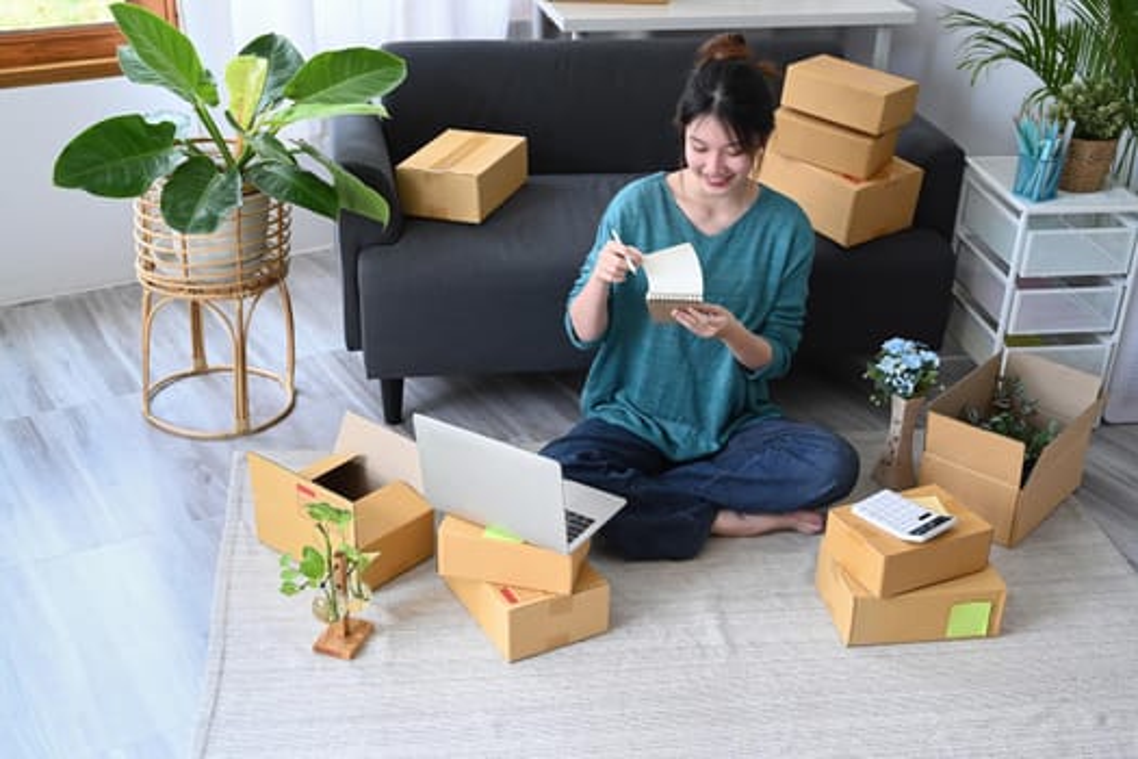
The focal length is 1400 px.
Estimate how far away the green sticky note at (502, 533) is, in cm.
224.8
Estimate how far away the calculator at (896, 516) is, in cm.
230.4
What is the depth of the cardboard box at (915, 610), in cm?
227.5
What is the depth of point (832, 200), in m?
2.906
